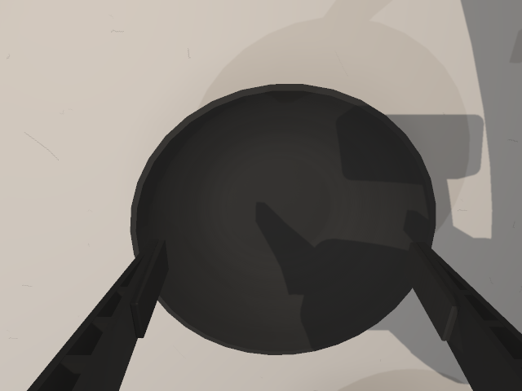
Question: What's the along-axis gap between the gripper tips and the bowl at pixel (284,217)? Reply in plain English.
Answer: 10.2 centimeters or so.

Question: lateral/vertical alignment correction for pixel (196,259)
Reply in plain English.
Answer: Roughly 5.0 centimeters to the left and 6.3 centimeters down.

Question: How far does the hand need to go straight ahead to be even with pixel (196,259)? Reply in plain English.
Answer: About 8.6 centimeters.

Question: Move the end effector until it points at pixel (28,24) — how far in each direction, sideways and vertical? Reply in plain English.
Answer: Shift 13.3 centimeters to the left and 7.3 centimeters up.

